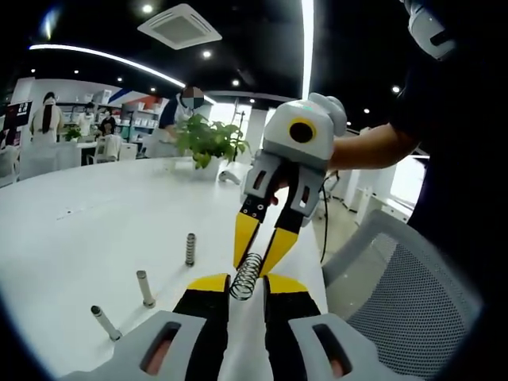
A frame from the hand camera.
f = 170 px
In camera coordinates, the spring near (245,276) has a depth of 5 inches.
